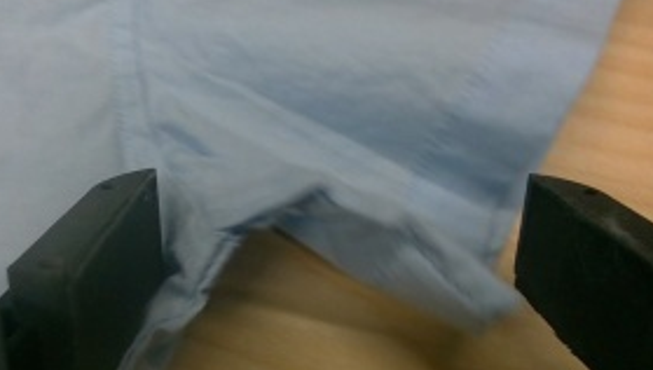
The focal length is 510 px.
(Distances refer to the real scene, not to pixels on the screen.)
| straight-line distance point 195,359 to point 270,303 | 2.1 cm |
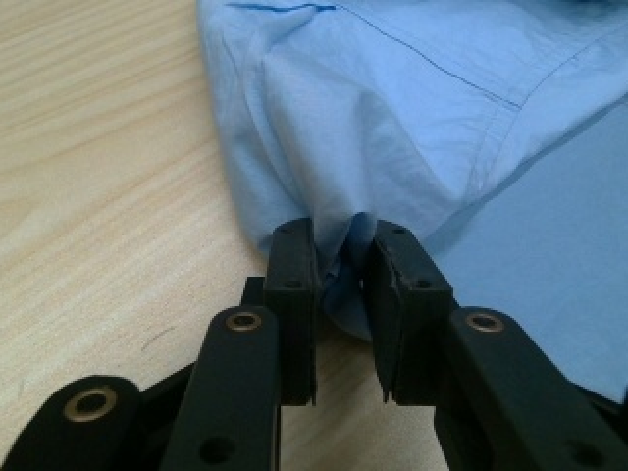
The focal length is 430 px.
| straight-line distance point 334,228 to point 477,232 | 4.6 cm |
